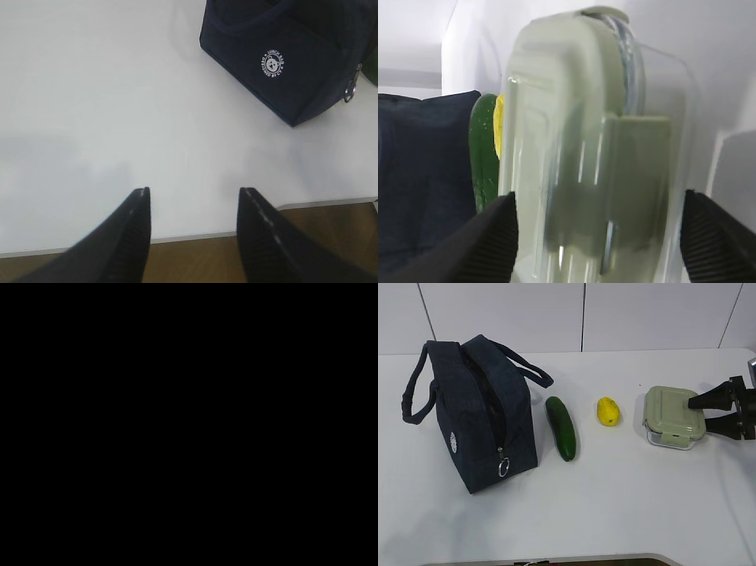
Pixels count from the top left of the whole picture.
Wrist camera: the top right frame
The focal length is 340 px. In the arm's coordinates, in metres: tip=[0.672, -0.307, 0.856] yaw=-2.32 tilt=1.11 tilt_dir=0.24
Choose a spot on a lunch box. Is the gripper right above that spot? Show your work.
Lunch box: pixel (585, 183)
Going straight down, the gripper lands at: (597, 214)
Error right in the image ~ 0.009 m (measured parallel to the ground, though from here the point appears left of the landing spot)
Error up in the image ~ 0.011 m
Image right, in the arm's axes = (cos(yaw), sin(yaw)) = (cos(-2.32), sin(-2.32)) = (-0.681, -0.732)
Image up, in the arm's axes = (-sin(yaw), cos(yaw)) = (0.732, -0.681)
Move = error right * image right + error up * image up = 0.009 * (-0.681, -0.732) + 0.011 * (0.732, -0.681) = (0.002, -0.014) m
New position = tip + move = (0.672, -0.307) + (0.002, -0.014) = (0.674, -0.321) m
Distance to move = sqrt(0.002**2 + (-0.014)**2) = 0.014 m
Lined up (within 0.02 m)? 0.014 < 0.02, so yes
